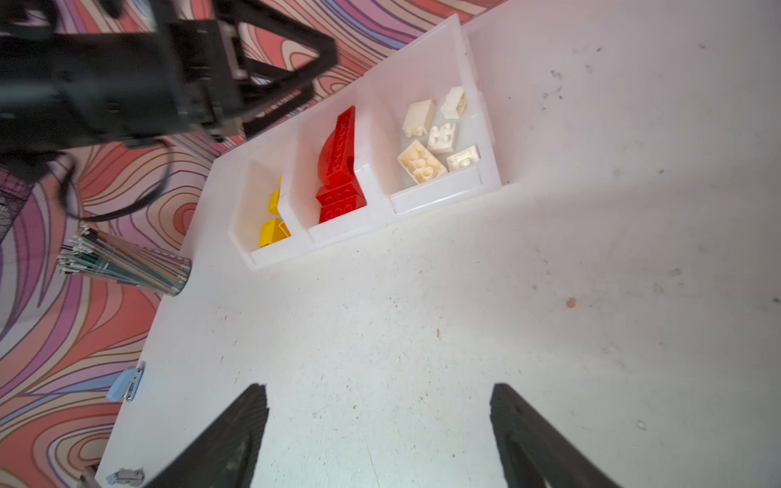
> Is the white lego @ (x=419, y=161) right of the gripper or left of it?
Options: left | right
right
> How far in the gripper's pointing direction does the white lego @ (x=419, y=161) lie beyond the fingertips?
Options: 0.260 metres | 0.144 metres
0.260 metres
